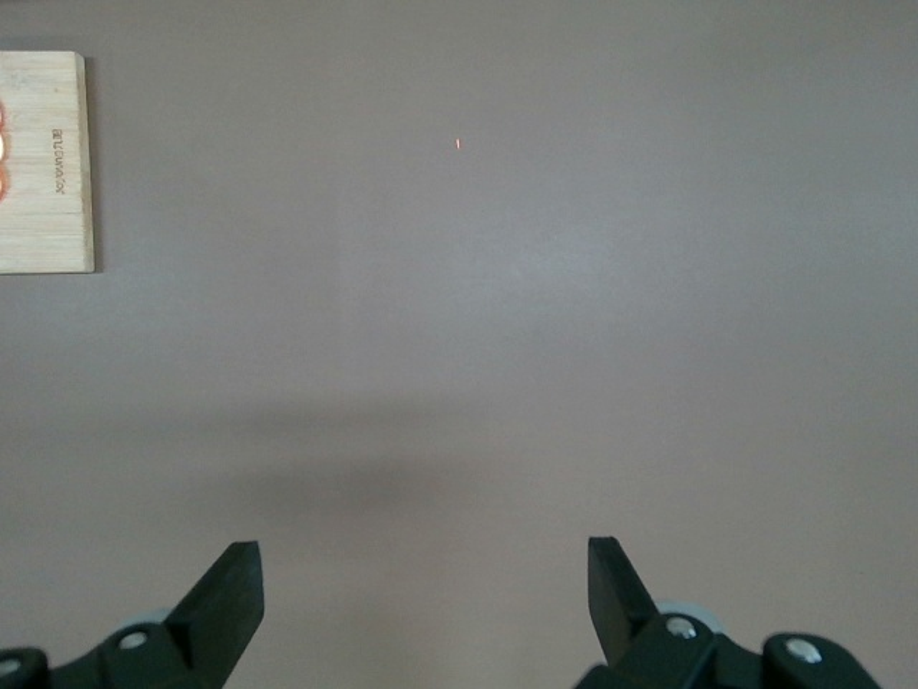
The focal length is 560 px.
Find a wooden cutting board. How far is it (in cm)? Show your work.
Position in the image: (46, 194)
Opposite edges: (46, 52), (46, 272)
Size in pixels = 272 − 52 = 220 px
True size ≈ 23.7 cm
Distance = focal length × true size ÷ size in pixels = 560 × 23.7 ÷ 220 = 60.3 cm
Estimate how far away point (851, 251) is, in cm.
62.8
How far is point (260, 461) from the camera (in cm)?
63.8
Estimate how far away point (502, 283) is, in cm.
62.8
